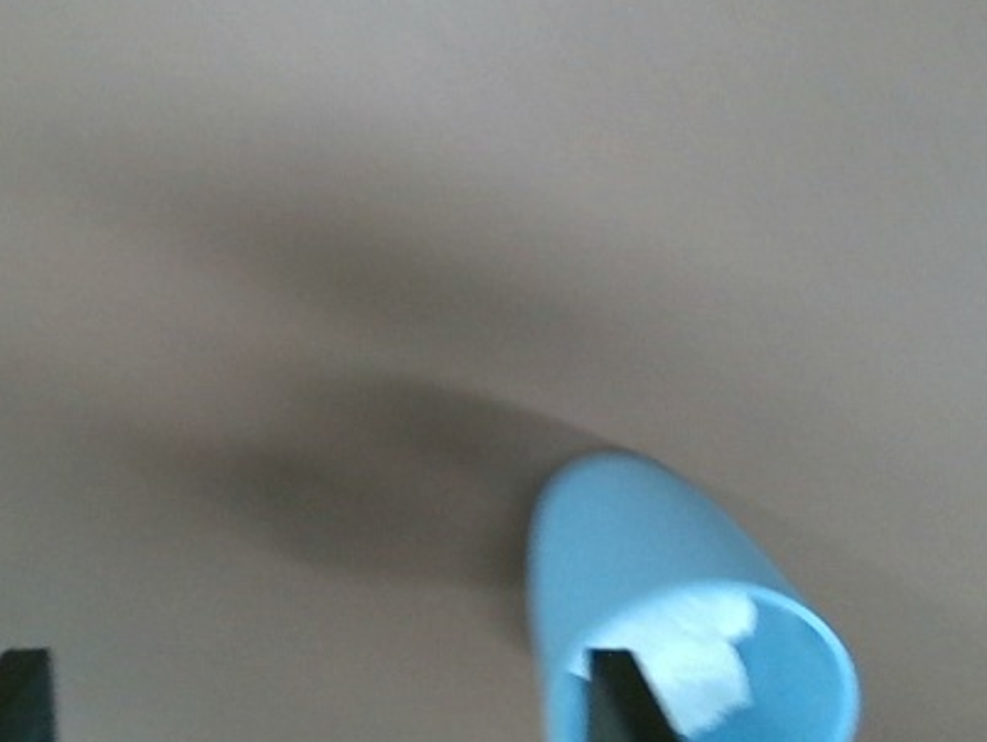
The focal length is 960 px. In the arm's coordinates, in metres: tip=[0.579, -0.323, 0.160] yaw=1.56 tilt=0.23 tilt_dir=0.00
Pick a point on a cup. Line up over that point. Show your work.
Cup: at (632, 546)
Going straight down, the gripper lands at: (346, 343)
Error right in the image ≈ 0.080 m
Error up in the image ≈ -0.036 m
Image right, in the arm's axes = (cos(yaw), sin(yaw)) = (cos(1.56), sin(1.56)) = (0.011, 1.000)
Image up, in the arm's axes = (-sin(yaw), cos(yaw)) = (-1.000, 0.011)
Move = error right * image right + error up * image up = 0.080 * (0.011, 1.000) + (-0.036) * (-1.000, 0.011) = (0.037, 0.080) m
Goal = tip + move = (0.579, -0.323) + (0.037, 0.080) = (0.616, -0.243) m
Distance to move = sqrt(0.037^2 + 0.080^2) = 0.088 m
Already lined up (within 0.02 m)? 0.088 >= 0.02, so no
